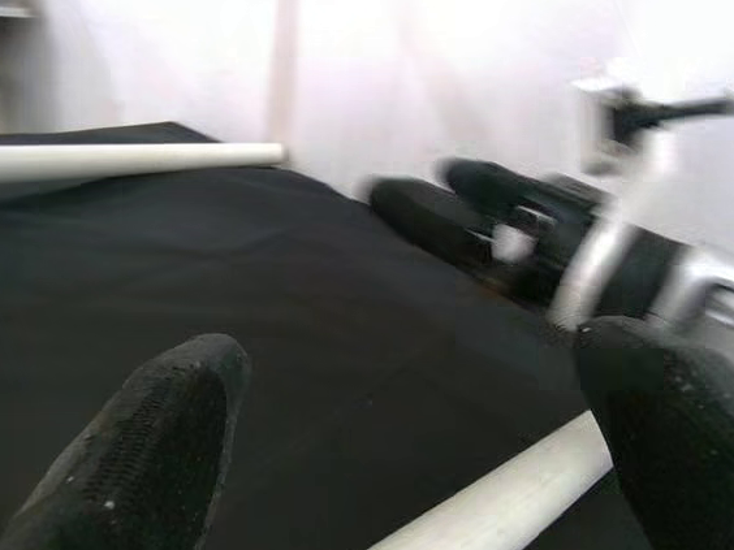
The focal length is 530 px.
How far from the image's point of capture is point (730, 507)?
0.06m

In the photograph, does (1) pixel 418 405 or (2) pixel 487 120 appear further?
(2) pixel 487 120

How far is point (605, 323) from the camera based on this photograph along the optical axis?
0.309 feet

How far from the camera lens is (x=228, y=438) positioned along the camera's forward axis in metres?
0.09

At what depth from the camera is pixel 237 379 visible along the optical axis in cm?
9.3

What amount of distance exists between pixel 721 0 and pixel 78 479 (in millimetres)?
556

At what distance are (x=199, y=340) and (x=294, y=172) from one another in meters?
0.77

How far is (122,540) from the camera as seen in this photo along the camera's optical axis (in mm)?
57

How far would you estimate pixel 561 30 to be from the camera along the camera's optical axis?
539 mm

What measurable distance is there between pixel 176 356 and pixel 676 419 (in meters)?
0.07

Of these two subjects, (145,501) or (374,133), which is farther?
(374,133)

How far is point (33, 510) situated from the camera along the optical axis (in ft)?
0.19

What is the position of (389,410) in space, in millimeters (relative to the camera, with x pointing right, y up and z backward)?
(17, -101, -394)

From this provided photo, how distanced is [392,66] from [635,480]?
70.1 cm

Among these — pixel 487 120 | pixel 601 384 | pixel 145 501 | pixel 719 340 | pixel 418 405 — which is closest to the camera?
pixel 145 501

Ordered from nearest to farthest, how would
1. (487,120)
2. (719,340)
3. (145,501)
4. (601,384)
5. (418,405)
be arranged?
(145,501) → (601,384) → (719,340) → (418,405) → (487,120)

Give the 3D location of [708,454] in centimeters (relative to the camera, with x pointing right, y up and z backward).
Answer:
(4.3, -2.3, -6.5)

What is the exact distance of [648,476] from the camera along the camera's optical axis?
0.250ft

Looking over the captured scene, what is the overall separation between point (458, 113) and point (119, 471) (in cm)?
65.1

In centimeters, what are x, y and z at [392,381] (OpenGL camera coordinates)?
(2.1, -8.6, -42.5)

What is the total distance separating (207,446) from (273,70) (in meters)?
0.85

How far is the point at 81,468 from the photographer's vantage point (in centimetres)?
6.3
